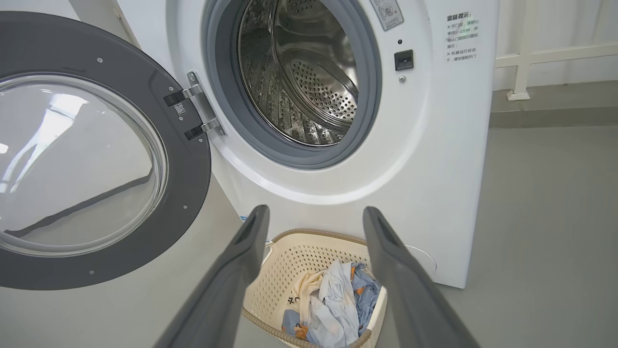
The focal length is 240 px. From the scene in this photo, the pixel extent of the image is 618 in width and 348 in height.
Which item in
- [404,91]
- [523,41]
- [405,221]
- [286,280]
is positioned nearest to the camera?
[404,91]

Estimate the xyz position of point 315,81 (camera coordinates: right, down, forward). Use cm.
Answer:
(2.1, -27.5, 69.4)

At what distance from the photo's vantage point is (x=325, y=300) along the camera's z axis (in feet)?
1.445

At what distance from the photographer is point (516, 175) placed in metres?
0.673

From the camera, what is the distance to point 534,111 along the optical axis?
80.4 centimetres

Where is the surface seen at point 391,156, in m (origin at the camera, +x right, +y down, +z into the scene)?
(0.131, -0.029, 0.370)

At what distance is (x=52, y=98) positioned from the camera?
13.63 inches

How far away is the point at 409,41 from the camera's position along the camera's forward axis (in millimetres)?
272

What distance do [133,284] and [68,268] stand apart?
1.338ft

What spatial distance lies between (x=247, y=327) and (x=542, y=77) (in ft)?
4.367

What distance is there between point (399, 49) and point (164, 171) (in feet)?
1.453

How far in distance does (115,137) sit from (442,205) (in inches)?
21.72

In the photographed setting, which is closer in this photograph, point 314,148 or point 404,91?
point 404,91

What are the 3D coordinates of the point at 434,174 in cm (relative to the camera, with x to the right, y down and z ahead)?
(18.0, -0.2, 33.7)

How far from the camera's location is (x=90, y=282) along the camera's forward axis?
0.430m

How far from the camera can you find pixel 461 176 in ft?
1.050

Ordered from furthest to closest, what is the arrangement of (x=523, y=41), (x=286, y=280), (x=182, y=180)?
(x=523, y=41) → (x=286, y=280) → (x=182, y=180)

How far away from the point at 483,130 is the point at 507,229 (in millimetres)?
415

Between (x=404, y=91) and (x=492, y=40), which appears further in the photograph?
(x=404, y=91)

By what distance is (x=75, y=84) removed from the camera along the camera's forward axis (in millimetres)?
351

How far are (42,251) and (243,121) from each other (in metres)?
0.415

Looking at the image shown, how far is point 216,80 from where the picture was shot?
1.448 ft

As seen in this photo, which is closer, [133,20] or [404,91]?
[404,91]
